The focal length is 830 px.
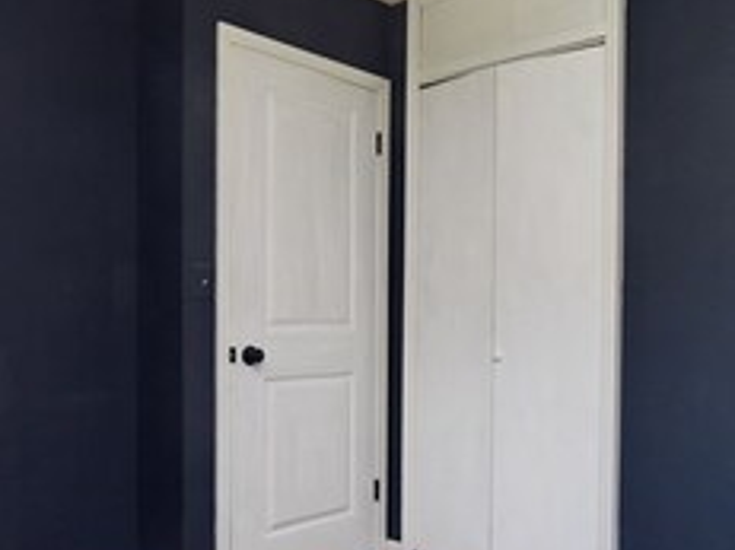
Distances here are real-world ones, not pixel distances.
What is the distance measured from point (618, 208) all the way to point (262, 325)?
57.7 inches

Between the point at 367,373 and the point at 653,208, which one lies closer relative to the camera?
the point at 653,208

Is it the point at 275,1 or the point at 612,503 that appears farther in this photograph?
the point at 275,1

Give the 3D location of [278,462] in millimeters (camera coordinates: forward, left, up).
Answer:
(3416, 353, -793)

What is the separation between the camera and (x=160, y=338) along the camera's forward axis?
3257mm

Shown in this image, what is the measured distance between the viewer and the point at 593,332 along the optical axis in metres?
3.08

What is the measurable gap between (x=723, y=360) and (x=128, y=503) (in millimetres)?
2316

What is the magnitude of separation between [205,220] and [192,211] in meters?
0.06

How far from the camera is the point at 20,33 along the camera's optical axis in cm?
314

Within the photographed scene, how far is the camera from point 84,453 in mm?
3197

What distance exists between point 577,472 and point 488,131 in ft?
4.71

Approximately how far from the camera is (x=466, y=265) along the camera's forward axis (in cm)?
355

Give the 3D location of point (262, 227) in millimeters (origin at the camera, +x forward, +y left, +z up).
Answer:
(3424, 404, 171)

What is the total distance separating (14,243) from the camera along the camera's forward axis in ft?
10.1

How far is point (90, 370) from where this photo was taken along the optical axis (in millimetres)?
3242

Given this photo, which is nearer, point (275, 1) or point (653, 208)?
point (653, 208)

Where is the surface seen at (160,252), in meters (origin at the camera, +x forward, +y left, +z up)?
(3.27, 0.77, 0.06)

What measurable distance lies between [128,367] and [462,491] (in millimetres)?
1470

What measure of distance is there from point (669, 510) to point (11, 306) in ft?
8.05

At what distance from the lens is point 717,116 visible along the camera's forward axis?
2.84m

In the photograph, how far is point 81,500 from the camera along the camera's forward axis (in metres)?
3.17
